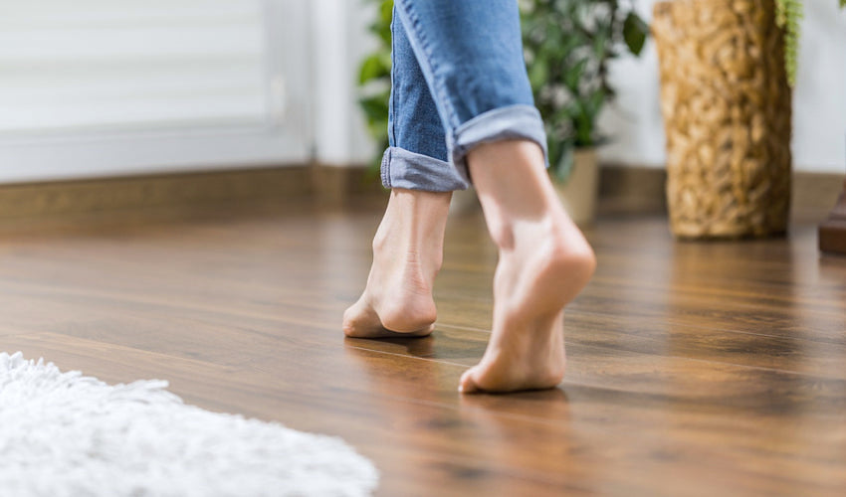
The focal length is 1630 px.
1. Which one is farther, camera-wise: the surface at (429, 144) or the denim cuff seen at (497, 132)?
The surface at (429, 144).
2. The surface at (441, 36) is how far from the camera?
About 177.0 cm.
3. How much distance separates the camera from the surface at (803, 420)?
About 173.2 cm.
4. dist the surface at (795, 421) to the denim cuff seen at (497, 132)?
About 44.3 cm.
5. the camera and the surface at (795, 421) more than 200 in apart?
No.
